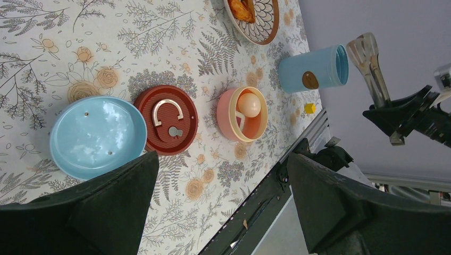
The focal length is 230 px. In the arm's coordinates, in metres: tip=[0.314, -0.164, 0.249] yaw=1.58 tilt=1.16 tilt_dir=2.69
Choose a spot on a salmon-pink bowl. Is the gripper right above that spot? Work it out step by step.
Salmon-pink bowl: pixel (256, 123)
Going straight down, the gripper lands at: (104, 153)
Offset right in the image ≈ 0.301 m
Offset up in the image ≈ 0.063 m
Image right, in the arm's axes = (cos(yaw), sin(yaw)) = (cos(1.58), sin(1.58)) = (-0.009, 1.000)
Image up, in the arm's axes = (-sin(yaw), cos(yaw)) = (-1.000, -0.009)
Move = offset right * image right + offset up * image up = 0.301 * (-0.009, 1.000) + 0.063 * (-1.000, -0.009) = (-0.066, 0.300) m
Goal = tip + move = (0.314, -0.164) + (-0.066, 0.300) = (0.248, 0.136) m
Length of the move = sqrt((-0.066)^2 + 0.300^2) = 0.307 m
Lined up (within 0.02 m)? 0.307 >= 0.02, so no
